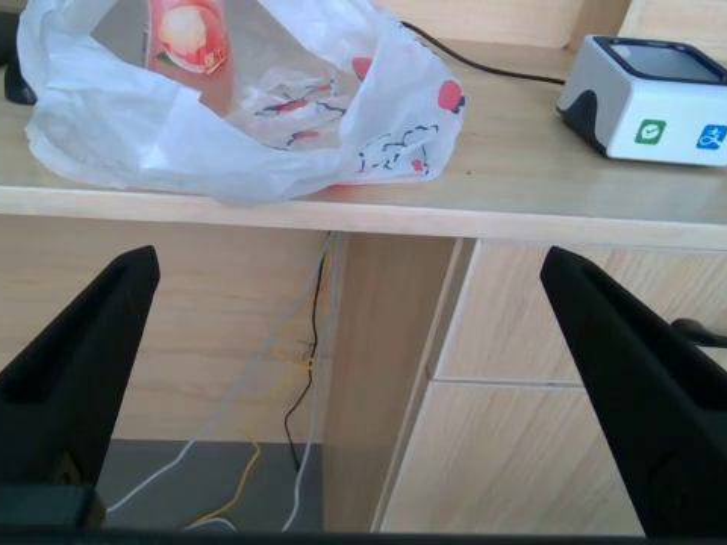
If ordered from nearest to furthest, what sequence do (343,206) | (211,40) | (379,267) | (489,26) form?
(343,206)
(211,40)
(379,267)
(489,26)

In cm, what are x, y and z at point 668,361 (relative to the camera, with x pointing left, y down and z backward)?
(-5.7, 1.7, -9.8)

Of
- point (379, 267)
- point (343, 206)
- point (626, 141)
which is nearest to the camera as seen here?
point (343, 206)

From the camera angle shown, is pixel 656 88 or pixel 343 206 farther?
pixel 656 88

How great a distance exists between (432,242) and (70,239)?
27.34 inches

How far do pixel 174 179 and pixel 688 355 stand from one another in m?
0.19

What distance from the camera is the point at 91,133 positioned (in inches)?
7.73

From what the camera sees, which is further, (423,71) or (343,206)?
(423,71)

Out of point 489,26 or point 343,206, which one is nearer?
point 343,206

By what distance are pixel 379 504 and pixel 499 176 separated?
0.38 meters

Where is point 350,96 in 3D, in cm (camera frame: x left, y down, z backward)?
(1.3, -15.6, -44.0)

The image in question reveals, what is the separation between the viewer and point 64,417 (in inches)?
2.89

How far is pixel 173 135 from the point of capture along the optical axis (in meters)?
0.20

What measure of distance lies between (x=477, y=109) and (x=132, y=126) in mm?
346

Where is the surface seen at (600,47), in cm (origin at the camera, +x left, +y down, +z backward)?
(-19.1, -18.3, -42.0)

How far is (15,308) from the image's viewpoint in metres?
0.87

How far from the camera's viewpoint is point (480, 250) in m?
0.33

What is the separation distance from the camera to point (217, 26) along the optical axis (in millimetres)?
342

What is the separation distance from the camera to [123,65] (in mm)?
194

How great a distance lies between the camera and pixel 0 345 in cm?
92.4

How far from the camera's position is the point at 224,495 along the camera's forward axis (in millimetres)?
1050

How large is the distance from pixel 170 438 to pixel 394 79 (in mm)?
1057

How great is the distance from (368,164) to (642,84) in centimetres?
22.6
